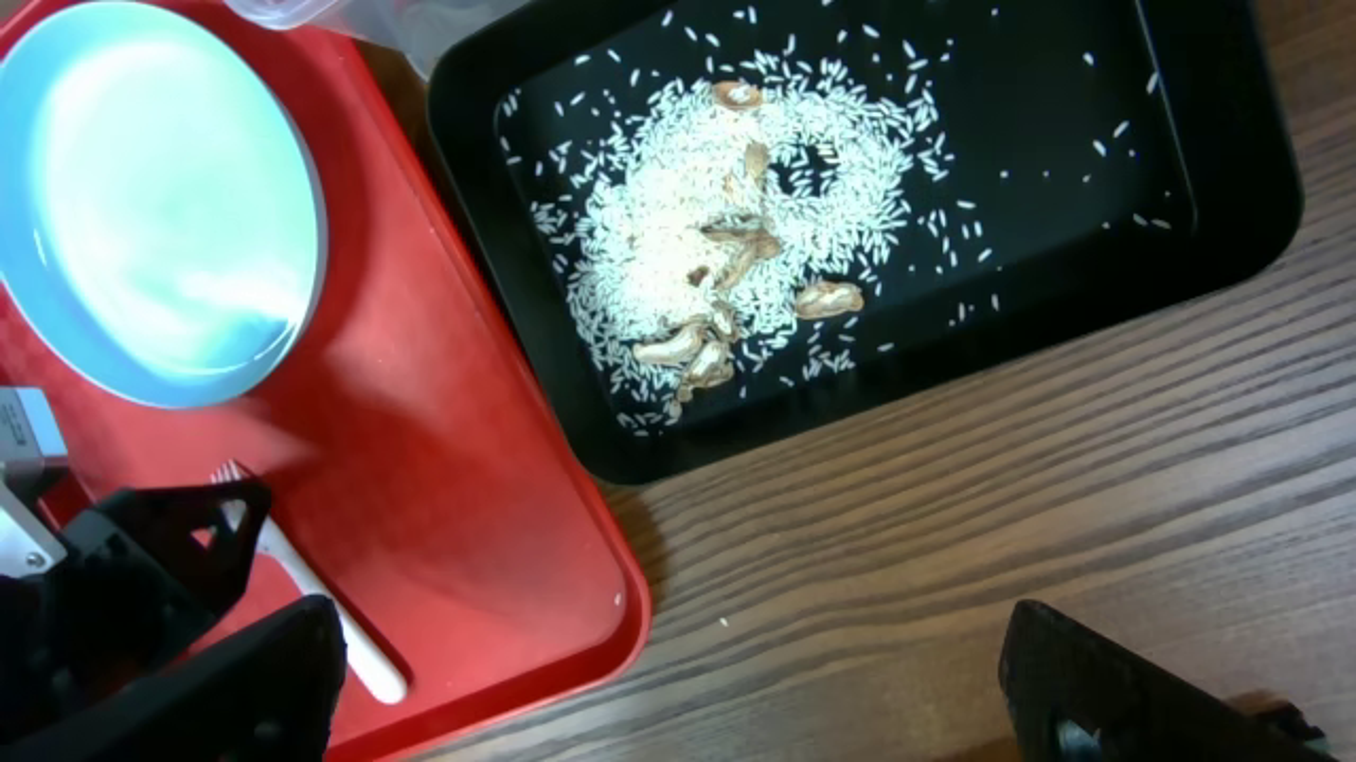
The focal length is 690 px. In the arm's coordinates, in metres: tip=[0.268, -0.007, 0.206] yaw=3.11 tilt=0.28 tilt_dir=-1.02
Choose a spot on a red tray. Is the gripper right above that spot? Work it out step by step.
Red tray: at (445, 515)
Where the gripper would land: (749, 364)
Error right in the picture ≈ -0.150 m
Error up in the picture ≈ -0.084 m
Picture right, in the arm's axes = (cos(yaw), sin(yaw)) = (cos(3.11), sin(3.11)) = (-1.000, 0.032)
Picture up, in the arm's axes = (-sin(yaw), cos(yaw)) = (-0.032, -1.000)
Move = error right * picture right + error up * picture up = -0.150 * (-1.000, 0.032) + (-0.084) * (-0.032, -1.000) = (0.153, 0.079) m
Target = tip + move = (0.268, -0.007) + (0.153, 0.079) = (0.421, 0.072) m
Distance to move = sqrt(0.153^2 + 0.079^2) = 0.172 m
Lined up (within 0.02 m)? 0.172 >= 0.02, so no
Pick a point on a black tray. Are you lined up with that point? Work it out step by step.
Black tray: at (1081, 276)
Where the gripper would land: (749, 364)
Error right in the picture ≈ 0.131 m
Error up in the picture ≈ 0.041 m
Picture right, in the arm's axes = (cos(yaw), sin(yaw)) = (cos(3.11), sin(3.11)) = (-1.000, 0.032)
Picture up, in the arm's axes = (-sin(yaw), cos(yaw)) = (-0.032, -1.000)
Move = error right * picture right + error up * picture up = 0.131 * (-1.000, 0.032) + 0.041 * (-0.032, -1.000) = (-0.132, -0.037) m
Target = tip + move = (0.268, -0.007) + (-0.132, -0.037) = (0.136, -0.044) m
Distance to move = sqrt((-0.132)^2 + (-0.037)^2) = 0.137 m
Lined up (within 0.02 m)? 0.137 >= 0.02, so no
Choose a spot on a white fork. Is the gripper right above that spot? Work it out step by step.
White fork: at (369, 663)
Where the gripper would land: (749, 364)
Error right in the picture ≈ -0.199 m
Error up in the picture ≈ -0.171 m
Picture right, in the arm's axes = (cos(yaw), sin(yaw)) = (cos(3.11), sin(3.11)) = (-1.000, 0.032)
Picture up, in the arm's axes = (-sin(yaw), cos(yaw)) = (-0.032, -1.000)
Move = error right * picture right + error up * picture up = -0.199 * (-1.000, 0.032) + (-0.171) * (-0.032, -1.000) = (0.204, 0.165) m
Target = tip + move = (0.268, -0.007) + (0.204, 0.165) = (0.472, 0.158) m
Distance to move = sqrt(0.204^2 + 0.165^2) = 0.262 m
Lined up (within 0.02 m)? 0.262 >= 0.02, so no
